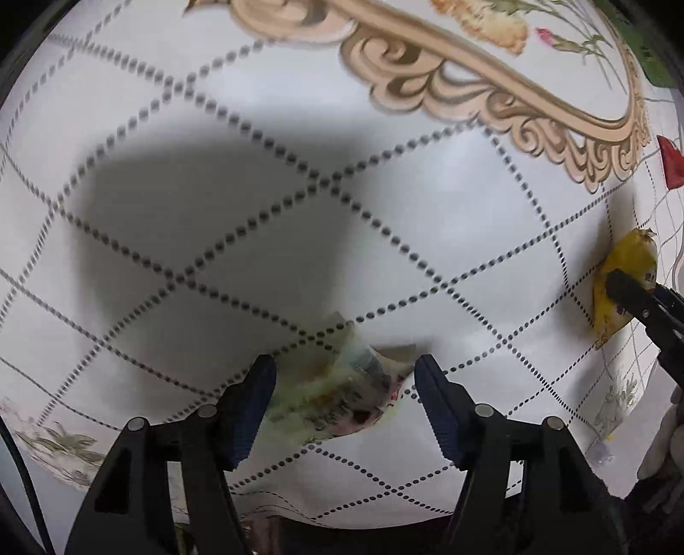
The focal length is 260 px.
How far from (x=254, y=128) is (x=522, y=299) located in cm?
11.9

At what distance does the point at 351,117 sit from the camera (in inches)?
2.55

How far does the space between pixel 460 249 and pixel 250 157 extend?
2.94 inches

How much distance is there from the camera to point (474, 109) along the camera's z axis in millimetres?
60

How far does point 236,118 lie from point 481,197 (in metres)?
0.08

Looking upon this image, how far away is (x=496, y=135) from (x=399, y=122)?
0.114 feet

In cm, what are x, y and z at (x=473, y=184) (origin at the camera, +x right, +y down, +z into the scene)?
(4.3, -3.5, 7.6)

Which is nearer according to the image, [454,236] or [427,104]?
[427,104]

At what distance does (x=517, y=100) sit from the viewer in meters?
0.06

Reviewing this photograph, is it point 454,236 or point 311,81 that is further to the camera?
point 454,236

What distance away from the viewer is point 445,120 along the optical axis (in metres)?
0.07

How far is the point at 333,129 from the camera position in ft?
0.22

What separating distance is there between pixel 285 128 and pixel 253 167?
0.01 m

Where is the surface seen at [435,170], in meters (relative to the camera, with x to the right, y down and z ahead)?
(0.029, -0.037, 0.074)

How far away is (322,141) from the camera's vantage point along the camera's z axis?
0.07m

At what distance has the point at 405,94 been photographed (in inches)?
2.37

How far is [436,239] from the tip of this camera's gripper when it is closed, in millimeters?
76

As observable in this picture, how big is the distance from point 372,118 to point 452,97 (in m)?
0.03

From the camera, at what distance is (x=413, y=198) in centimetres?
7.8

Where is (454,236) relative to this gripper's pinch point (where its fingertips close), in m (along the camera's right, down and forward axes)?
(0.038, -0.052, -0.047)

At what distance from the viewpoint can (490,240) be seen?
84mm

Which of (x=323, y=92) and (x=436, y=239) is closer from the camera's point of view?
(x=323, y=92)

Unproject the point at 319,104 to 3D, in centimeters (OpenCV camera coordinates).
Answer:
(-0.7, -5.3, 6.2)
